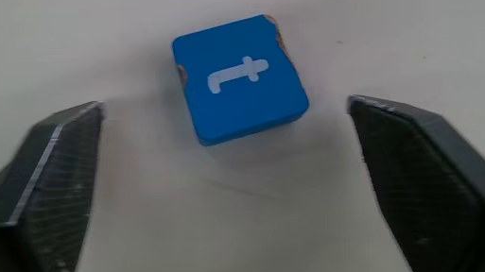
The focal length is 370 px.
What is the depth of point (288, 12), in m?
0.122
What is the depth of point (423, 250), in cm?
7.0
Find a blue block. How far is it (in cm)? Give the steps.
Position in the image: (242, 86)
Endpoints: (184, 93), (292, 63)
Apparent size = √((292 − 184)² + (93 − 63)²) = 112 px
Physical size ≈ 3.0 cm
Distance from the camera = focal length × physical size ÷ apparent size = 370 × 3.0 ÷ 112 = 9.9 cm
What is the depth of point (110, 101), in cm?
11.2
